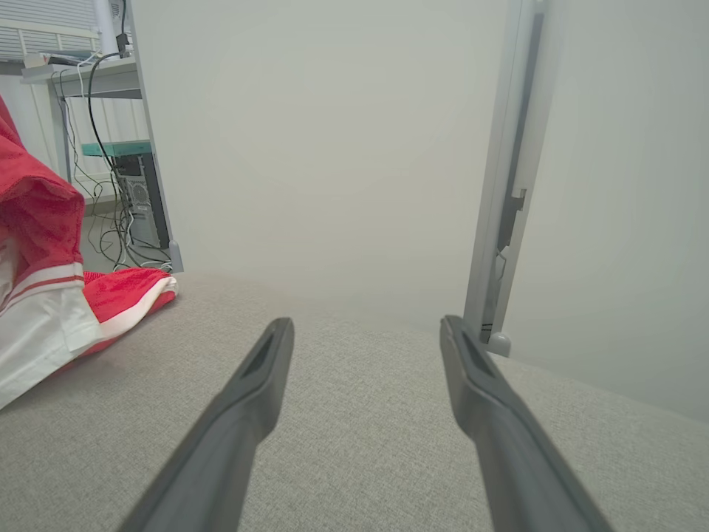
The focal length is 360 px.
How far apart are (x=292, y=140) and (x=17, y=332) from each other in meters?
0.611

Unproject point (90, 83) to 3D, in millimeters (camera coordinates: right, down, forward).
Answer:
(-849, -587, 1205)

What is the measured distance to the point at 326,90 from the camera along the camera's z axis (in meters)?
0.712

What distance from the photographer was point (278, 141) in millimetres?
815

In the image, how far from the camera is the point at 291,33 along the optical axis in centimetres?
72.0

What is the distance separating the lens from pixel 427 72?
1.971 feet

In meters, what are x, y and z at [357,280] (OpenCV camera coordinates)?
(0.005, 0.032, 0.805)

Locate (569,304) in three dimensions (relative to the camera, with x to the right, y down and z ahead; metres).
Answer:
(0.347, 0.061, 0.578)

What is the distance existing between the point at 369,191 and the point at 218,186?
46.8cm

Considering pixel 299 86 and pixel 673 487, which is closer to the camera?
pixel 673 487

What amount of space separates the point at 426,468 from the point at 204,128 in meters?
0.951

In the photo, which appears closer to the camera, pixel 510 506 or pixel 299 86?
pixel 510 506

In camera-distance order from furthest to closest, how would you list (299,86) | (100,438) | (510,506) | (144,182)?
(144,182) → (299,86) → (100,438) → (510,506)

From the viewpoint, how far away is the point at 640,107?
0.464m

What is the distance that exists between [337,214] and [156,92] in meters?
0.639

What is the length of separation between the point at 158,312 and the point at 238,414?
16.90 inches

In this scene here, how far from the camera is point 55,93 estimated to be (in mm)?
1500

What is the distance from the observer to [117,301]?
0.429 metres

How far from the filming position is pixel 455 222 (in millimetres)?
642

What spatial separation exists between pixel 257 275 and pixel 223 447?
37.65 inches

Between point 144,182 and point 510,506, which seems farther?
point 144,182

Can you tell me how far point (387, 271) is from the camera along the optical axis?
753 mm

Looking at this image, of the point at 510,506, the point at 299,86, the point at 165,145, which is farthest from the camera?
the point at 165,145
